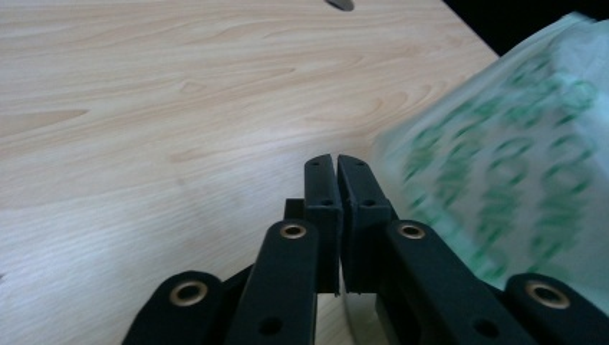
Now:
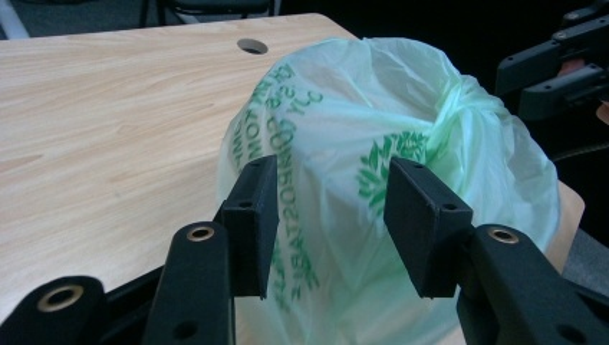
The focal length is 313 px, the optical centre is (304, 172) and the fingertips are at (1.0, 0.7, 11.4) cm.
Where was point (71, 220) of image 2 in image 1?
[123, 211]
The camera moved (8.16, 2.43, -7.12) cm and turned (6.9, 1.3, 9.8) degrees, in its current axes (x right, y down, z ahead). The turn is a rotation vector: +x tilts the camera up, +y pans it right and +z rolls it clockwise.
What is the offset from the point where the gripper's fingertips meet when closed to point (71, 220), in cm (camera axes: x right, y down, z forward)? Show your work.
In image 1: (123, 211)
Lens distortion: small
Without the rotation = (123, 211) rotated by (-6.9, -1.3, -9.8) degrees = (121, 283)
Disparity in y = 283 - 220 = 63 px
Pixels from centre = 283 - 172 = 111 px
Depth = (focal length × move down - pixels from centre × move ahead) / disparity = (313 × 2.43 - 111 × (-7.12)) / 63 = (760.59 - (-790.32)) / 63 = 1550.91 / 63 = 24.6 cm
Right of the camera ≈ -18.6 cm
Down from the camera ≈ 3.8 cm
Offset = (right, down, depth) - fingertips = (-18.6, 3.8, 24.6) - (1.0, 0.7, 11.4) = (-19.6, 3.1, 13.2) cm
Would closing now pinch that exact spot? no
